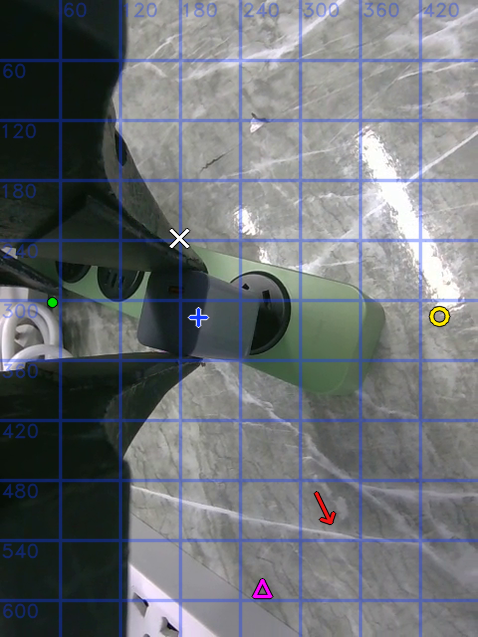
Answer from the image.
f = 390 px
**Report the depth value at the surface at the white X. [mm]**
118 mm

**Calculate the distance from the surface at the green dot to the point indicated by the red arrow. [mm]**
247 mm

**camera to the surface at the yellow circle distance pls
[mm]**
160 mm

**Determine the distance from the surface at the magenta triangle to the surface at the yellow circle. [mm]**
150 mm

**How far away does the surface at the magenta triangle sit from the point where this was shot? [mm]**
184 mm

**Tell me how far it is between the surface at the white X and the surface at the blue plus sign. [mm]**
26 mm

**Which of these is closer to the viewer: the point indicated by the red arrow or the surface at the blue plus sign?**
the surface at the blue plus sign

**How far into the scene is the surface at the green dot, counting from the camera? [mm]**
299 mm

